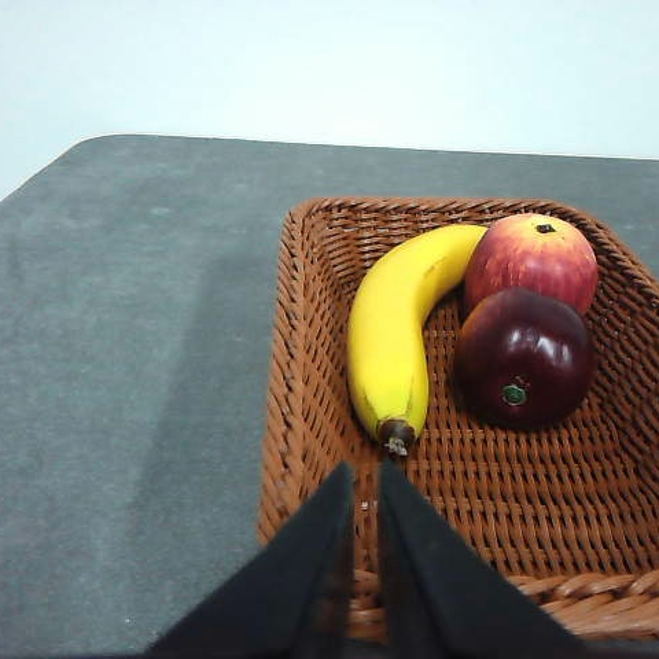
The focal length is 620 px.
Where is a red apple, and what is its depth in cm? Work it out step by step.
Location: (537, 253)
Edge pixels: (468, 264), (596, 264)
Span in pixels = 596 − 468 = 128 px
Physical span ≈ 6.7 cm
Depth = focal length × physical span / span in pixels = 620 × 6.7 / 128 = 32.5 cm
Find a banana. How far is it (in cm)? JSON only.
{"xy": [387, 374], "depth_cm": 26.9}
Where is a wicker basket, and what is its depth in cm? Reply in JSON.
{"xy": [637, 515], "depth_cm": 25.9}
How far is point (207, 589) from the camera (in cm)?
23.0
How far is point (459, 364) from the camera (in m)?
0.29
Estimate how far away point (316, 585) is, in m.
0.08
